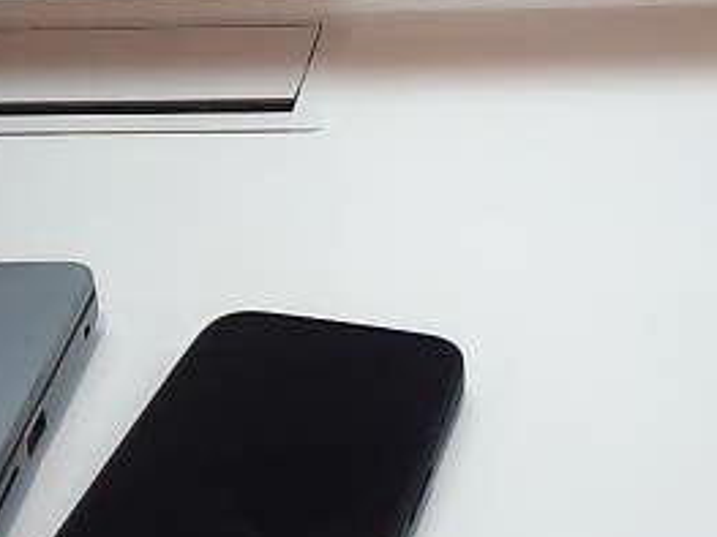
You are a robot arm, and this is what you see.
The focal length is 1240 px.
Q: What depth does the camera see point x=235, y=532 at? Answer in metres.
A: ~0.305 metres
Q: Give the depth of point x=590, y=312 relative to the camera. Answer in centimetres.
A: ~38.2 centimetres
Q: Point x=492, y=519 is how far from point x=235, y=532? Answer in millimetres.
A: ~63 millimetres
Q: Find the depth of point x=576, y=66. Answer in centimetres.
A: ~53.3 centimetres
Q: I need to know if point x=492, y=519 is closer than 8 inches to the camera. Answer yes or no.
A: no
